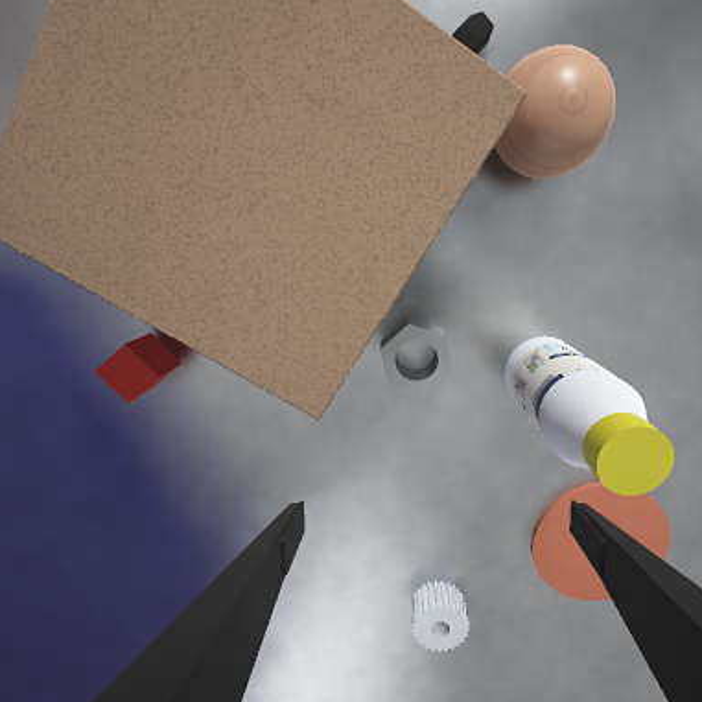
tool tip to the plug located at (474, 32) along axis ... 4 in
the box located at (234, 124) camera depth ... 6 in
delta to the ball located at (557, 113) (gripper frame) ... Right 2 in / up 6 in / forward 2 in
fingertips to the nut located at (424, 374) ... 5 in
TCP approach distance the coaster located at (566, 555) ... 6 in
